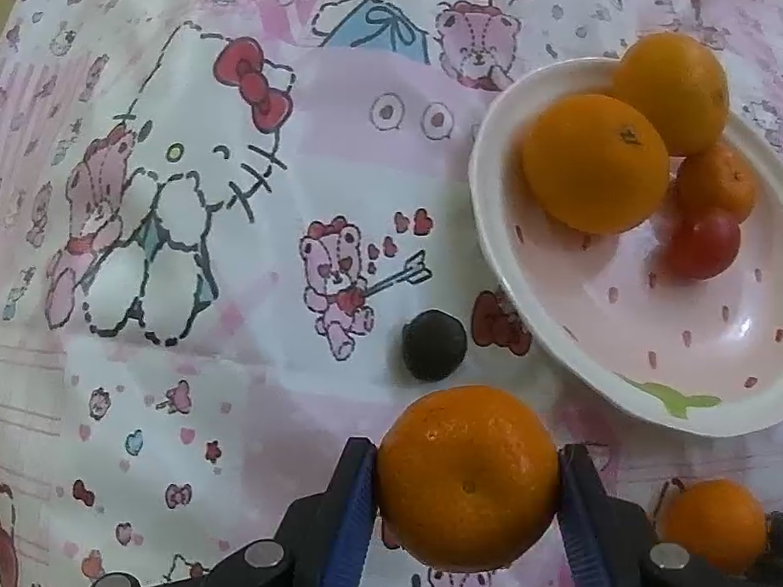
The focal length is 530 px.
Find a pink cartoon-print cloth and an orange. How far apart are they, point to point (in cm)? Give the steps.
Pink cartoon-print cloth: pixel (265, 32), depth ≈ 19.7 cm
Orange: pixel (468, 477), depth ≈ 10.4 cm
Difference in the image plane ≈ 18.5 cm
Depth difference = 19.7 − 10.4 = 9.3 cm
Straight-line distance = √(difference in the image plane² + depth difference²) = √(18.5² + 9.3²) = 20.7 cm
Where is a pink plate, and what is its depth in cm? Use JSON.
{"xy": [728, 355], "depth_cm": 22.7}
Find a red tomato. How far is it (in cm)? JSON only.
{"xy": [705, 243], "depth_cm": 22.0}
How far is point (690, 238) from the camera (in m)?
0.221
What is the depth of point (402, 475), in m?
0.106
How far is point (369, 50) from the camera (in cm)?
21.5
